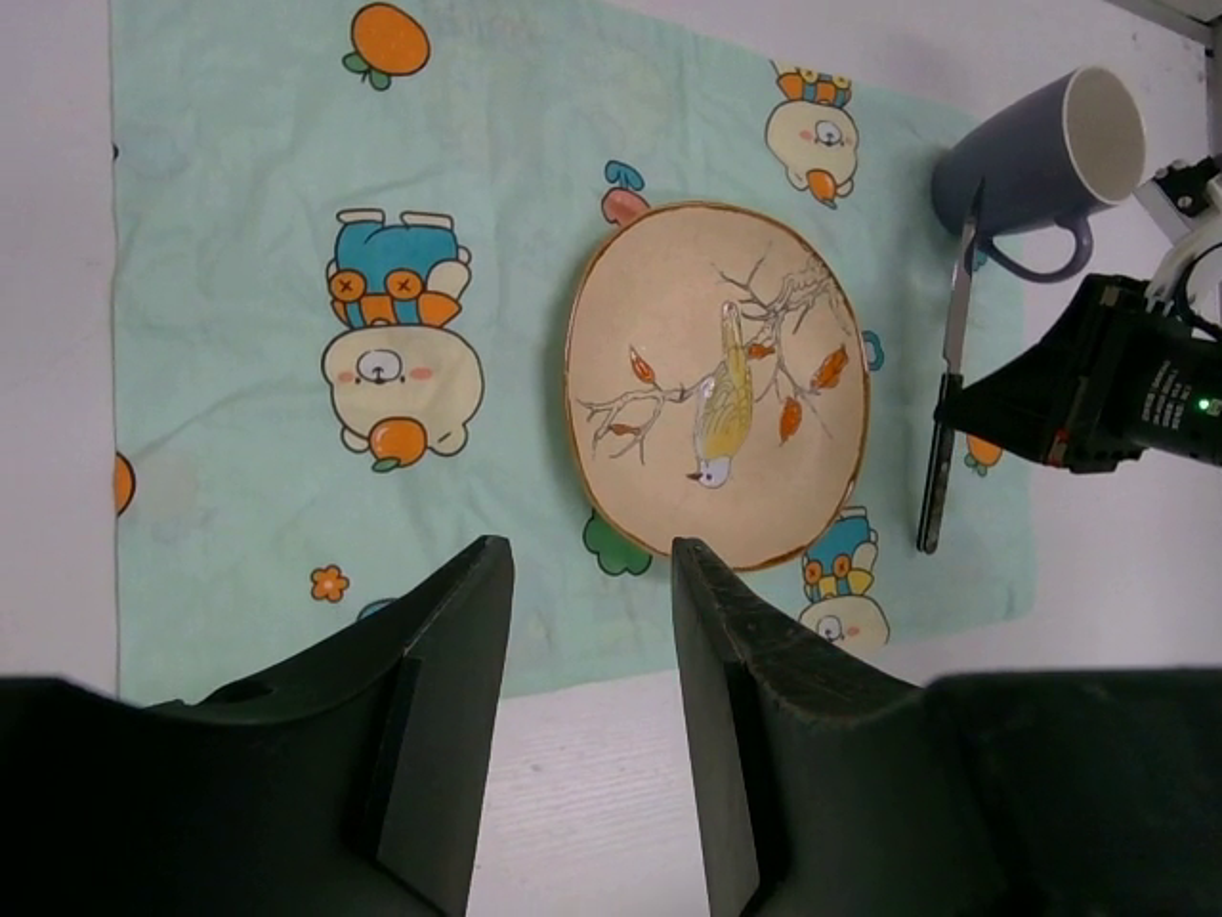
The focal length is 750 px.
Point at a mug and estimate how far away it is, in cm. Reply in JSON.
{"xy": [1058, 157], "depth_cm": 42.0}
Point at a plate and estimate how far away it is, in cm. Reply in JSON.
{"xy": [718, 381], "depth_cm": 41.3}
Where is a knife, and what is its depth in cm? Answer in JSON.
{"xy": [961, 281], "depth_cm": 48.4}
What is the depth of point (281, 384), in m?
0.321
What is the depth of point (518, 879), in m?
0.362
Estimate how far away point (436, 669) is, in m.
0.089
